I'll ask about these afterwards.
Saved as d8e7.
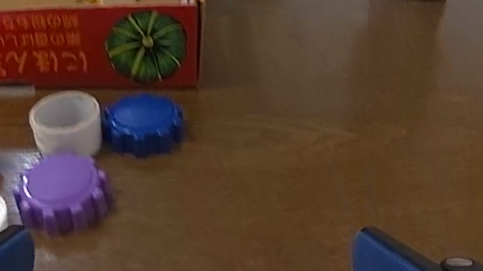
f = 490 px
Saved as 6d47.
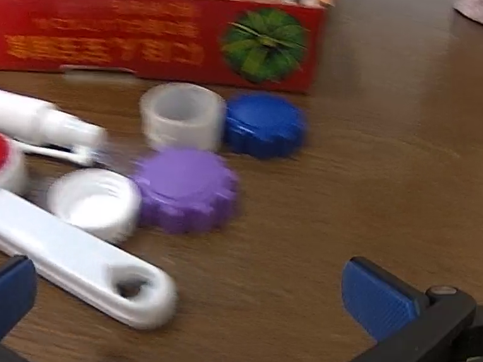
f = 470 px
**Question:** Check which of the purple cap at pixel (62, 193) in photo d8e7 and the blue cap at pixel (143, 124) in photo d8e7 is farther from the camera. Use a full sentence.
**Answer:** Ranking the purple cap at pixel (62, 193) in photo d8e7 and the blue cap at pixel (143, 124) in photo d8e7 by depth, the farther comes out as the blue cap.

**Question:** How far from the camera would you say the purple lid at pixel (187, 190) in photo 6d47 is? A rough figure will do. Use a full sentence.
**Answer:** Seen from the camera, the purple lid at pixel (187, 190) in photo 6d47 lies at a depth of 0.23 m.

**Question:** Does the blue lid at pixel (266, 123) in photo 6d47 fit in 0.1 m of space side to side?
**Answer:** yes

